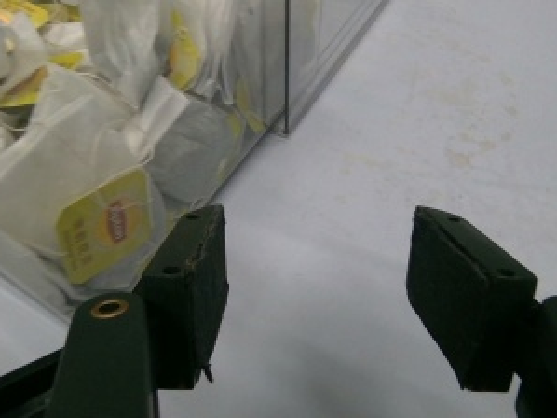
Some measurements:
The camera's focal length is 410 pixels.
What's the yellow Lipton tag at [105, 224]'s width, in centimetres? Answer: 2.9 cm.
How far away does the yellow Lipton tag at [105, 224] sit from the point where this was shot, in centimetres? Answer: 11.4 cm.
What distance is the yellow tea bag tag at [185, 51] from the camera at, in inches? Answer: 5.3 in.
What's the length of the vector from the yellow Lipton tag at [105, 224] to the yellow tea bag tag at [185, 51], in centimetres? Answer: 6.3 cm.
